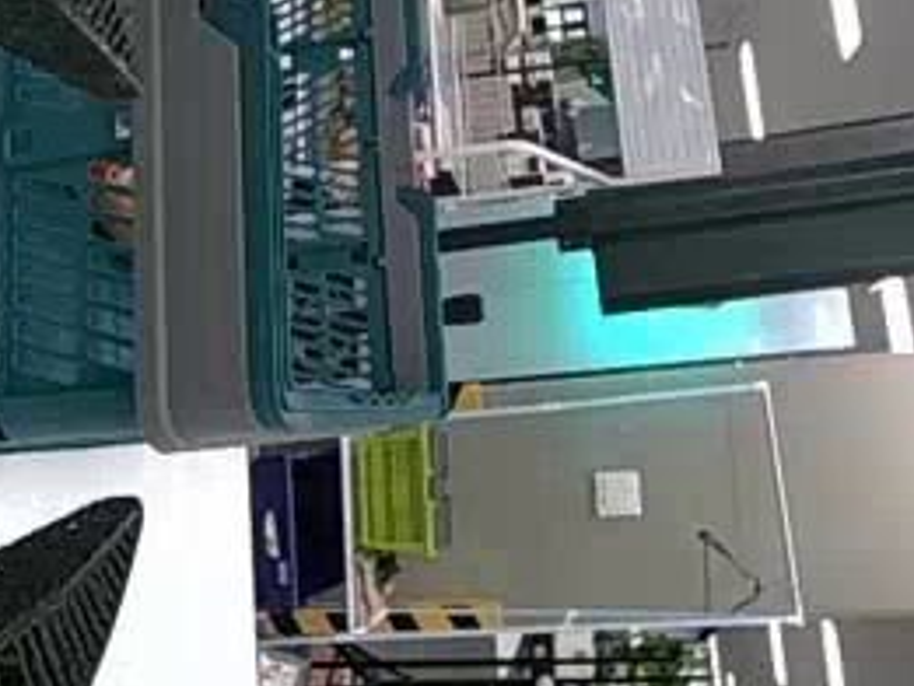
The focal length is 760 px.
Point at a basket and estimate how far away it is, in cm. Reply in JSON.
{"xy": [393, 453], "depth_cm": 204.5}
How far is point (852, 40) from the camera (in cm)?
416.1
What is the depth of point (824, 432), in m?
2.100
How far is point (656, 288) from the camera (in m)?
1.615
